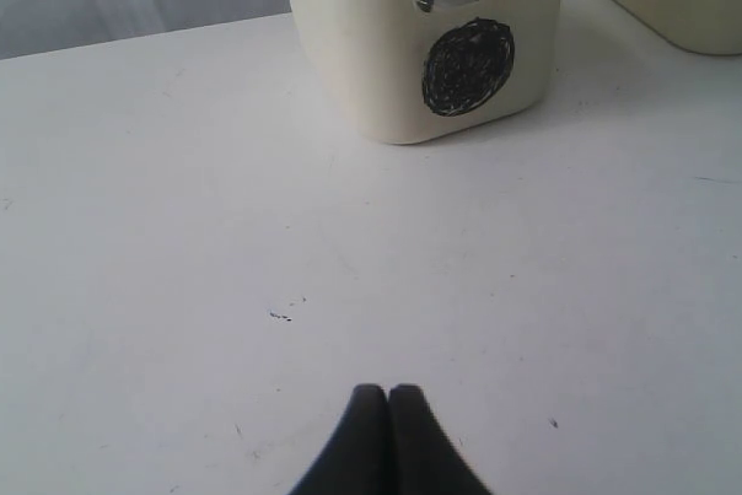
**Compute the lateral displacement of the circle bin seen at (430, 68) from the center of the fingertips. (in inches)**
1.2 to the right

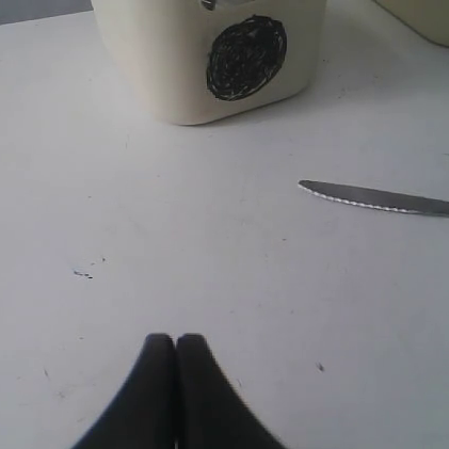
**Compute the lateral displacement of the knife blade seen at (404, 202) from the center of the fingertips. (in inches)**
5.8 to the right

